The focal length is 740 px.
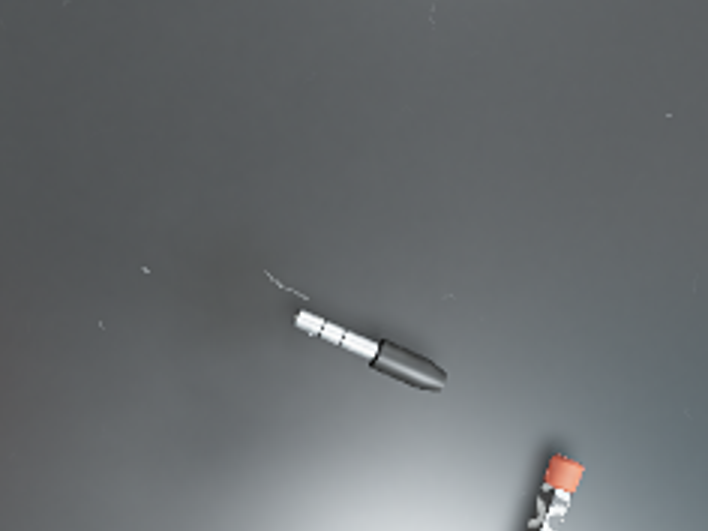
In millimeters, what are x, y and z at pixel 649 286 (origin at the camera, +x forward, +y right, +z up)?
(269, 103, -8)

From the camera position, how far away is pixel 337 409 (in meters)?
0.250

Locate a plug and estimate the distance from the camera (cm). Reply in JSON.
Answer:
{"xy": [376, 352], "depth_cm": 24.4}

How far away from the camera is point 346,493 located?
0.250m

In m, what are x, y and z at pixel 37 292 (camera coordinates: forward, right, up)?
(0.235, -0.105, -0.009)

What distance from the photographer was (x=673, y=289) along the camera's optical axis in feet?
0.888

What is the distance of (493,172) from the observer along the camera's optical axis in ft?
0.858

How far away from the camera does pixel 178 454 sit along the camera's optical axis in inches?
9.48

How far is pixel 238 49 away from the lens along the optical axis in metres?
0.249

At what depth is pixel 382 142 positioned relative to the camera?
256mm

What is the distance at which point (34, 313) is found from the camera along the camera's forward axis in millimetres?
235
